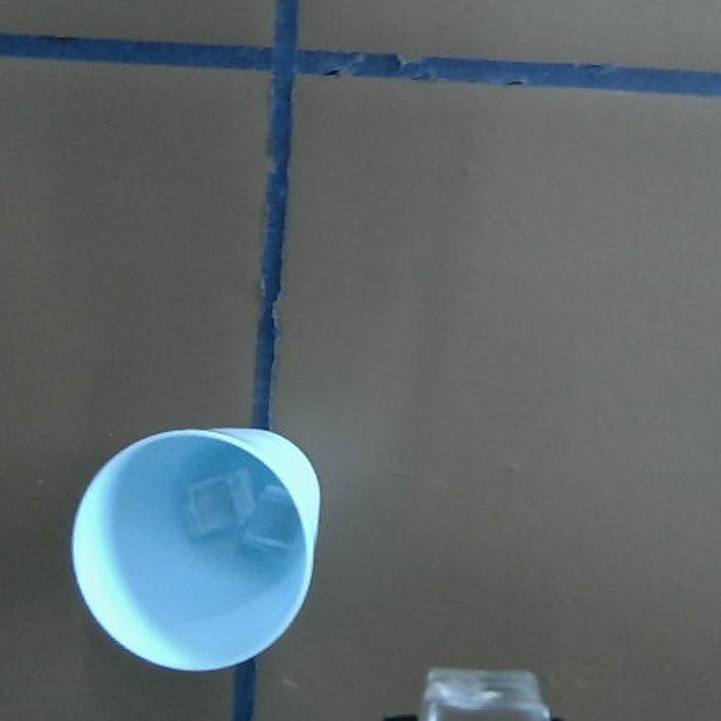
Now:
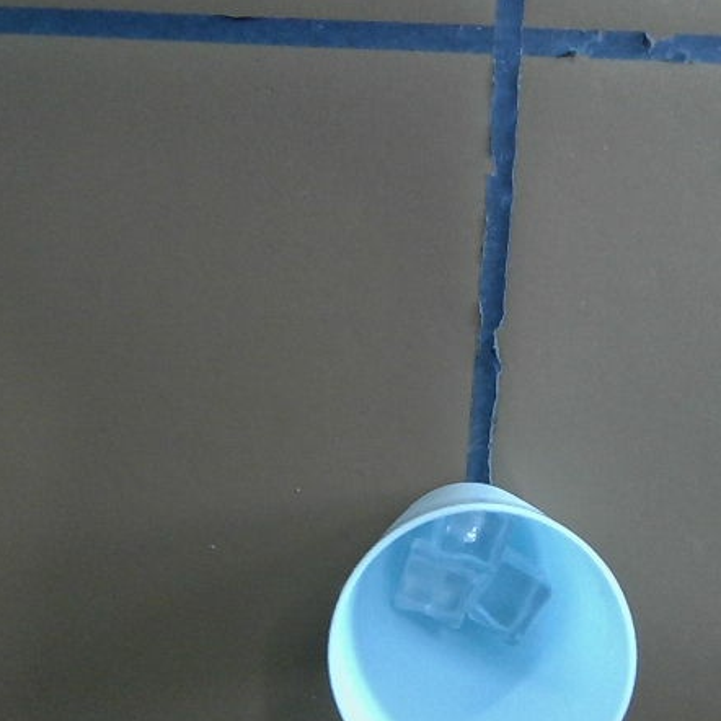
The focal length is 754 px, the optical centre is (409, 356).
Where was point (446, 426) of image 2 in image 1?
[233, 383]
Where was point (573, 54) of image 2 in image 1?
[338, 72]
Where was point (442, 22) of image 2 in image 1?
[230, 43]
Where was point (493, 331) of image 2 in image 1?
[272, 303]
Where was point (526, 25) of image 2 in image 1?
[299, 47]
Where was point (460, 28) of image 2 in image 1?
[245, 49]
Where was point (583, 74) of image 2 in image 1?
[347, 89]
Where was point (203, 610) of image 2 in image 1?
[31, 537]
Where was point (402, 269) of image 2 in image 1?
[197, 251]
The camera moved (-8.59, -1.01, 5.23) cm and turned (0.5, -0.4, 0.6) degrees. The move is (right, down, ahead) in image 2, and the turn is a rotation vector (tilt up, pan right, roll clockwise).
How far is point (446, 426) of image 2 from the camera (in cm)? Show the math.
Match in image 1: (233, 383)
Lens distortion: small
Corrected for the turn = (233, 383) rotated by (-0.5, 0.4, -0.6) degrees = (239, 391)
Disparity in x = 239 - 446 = -207 px
Pixels from centre = 239 - 409 = -170 px
Depth = (focal length * move right - pixels from centre * move ahead) / disparity = (754 * (-8.59) - (-170) * 5.23) / (-207) = (-6476.86 - (-889.1)) / (-207) = -5587.76 / (-207) = 27.0 cm
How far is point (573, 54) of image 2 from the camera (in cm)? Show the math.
Match in image 1: (338, 72)
Lens distortion: small
Corrected for the turn = (338, 72) rotated by (-0.5, 0.4, -0.6) degrees = (341, 80)
Disparity in x = 341 - 573 = -232 px
Pixels from centre = 341 - 409 = -68 px
Depth = (focal length * move right - pixels from centre * move ahead) / disparity = (754 * (-8.59) - (-68) * 5.23) / (-232) = (-6476.86 - (-355.64)) / (-232) = -6121.22 / (-232) = 26.4 cm
